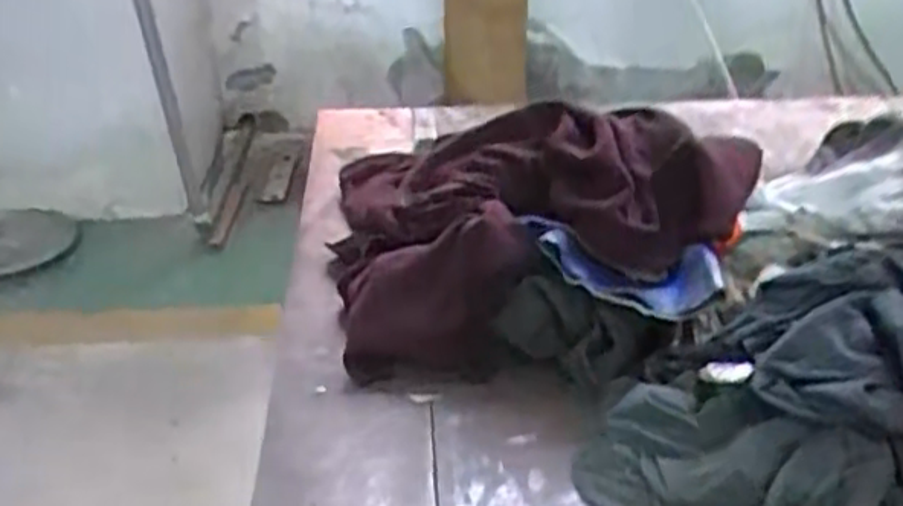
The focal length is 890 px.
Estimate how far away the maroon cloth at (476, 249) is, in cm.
69.2
